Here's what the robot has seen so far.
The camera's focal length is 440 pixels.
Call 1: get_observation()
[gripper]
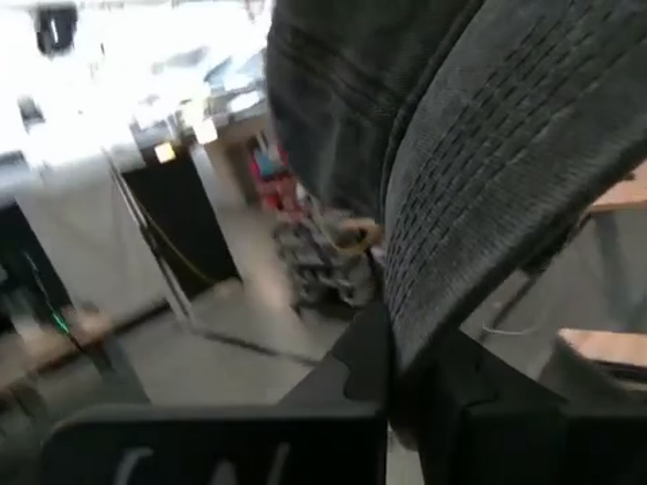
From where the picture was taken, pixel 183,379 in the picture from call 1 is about 3.39 m away.
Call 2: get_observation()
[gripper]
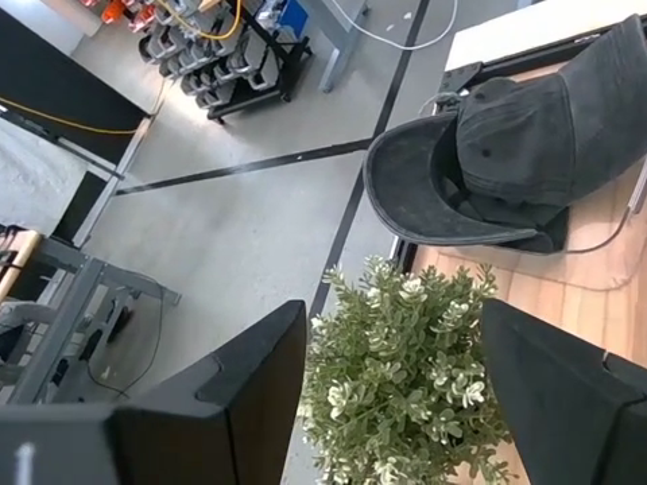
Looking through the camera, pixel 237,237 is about 2.66 m away.
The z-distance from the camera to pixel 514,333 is 0.08 m.
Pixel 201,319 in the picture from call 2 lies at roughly 2.50 m from the camera.
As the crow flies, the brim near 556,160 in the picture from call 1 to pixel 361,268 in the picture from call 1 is 3.28 m.
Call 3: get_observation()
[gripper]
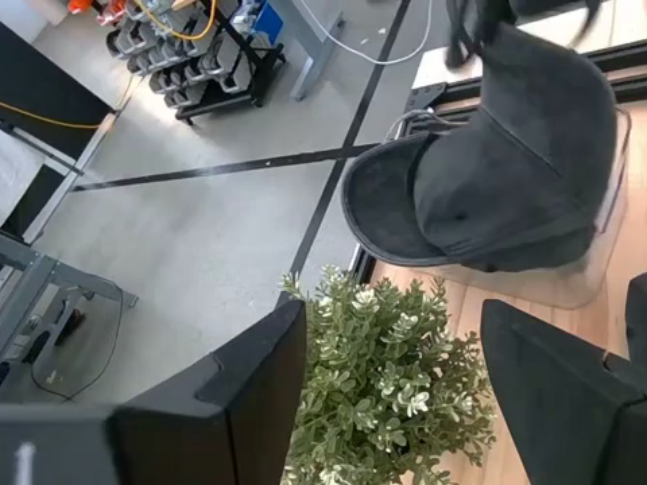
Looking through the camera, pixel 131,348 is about 2.46 m away.
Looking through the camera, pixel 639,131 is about 0.44 m away.
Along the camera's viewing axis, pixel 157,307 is 2.53 m out.
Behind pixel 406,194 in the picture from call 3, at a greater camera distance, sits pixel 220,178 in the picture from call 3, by 2.42 m.
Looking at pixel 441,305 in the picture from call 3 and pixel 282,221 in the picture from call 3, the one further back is pixel 282,221 in the picture from call 3.
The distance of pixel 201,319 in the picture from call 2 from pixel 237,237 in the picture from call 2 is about 0.52 m.
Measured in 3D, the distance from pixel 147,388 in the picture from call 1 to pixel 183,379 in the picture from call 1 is 0.32 m.
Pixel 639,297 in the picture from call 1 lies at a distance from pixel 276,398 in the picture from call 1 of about 2.22 m.
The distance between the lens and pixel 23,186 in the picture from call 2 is 3.89 m.
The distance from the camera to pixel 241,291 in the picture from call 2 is 2.38 m.
